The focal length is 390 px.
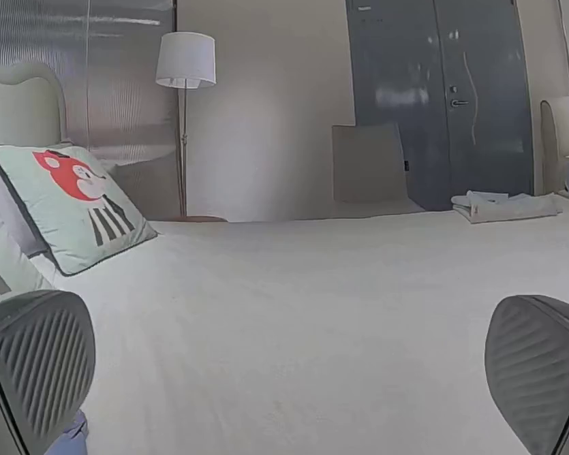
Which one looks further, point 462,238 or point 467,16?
point 467,16

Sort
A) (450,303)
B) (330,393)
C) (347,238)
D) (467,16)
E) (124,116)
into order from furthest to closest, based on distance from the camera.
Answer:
(467,16) > (124,116) > (347,238) > (450,303) > (330,393)

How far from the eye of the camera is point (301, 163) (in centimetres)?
287.3

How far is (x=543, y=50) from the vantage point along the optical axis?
247.1 centimetres

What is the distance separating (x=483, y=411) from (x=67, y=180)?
3.483ft

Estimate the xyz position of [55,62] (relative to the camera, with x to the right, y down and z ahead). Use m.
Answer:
(-1.053, -0.677, 1.442)

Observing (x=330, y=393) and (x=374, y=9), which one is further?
(x=374, y=9)

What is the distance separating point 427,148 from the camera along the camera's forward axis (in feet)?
9.138

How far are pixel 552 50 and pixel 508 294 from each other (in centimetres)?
299.7

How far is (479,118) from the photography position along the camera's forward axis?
8.822 feet

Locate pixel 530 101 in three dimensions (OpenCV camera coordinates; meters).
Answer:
(1.997, -0.896, 2.598)

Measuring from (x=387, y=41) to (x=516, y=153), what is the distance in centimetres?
139.8

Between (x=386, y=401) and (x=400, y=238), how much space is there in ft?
2.232

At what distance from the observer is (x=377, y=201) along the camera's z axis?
1960 millimetres

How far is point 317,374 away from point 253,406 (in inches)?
3.76

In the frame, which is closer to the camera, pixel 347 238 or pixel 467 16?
pixel 347 238

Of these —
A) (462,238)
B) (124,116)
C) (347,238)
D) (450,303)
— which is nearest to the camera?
(450,303)

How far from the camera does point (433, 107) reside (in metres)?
2.705

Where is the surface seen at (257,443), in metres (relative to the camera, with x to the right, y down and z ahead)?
(-0.028, 0.226, 0.371)

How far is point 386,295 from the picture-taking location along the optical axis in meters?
0.706

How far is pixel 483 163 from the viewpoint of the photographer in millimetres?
2773

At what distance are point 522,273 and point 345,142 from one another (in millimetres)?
1444

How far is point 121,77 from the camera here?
2054 mm
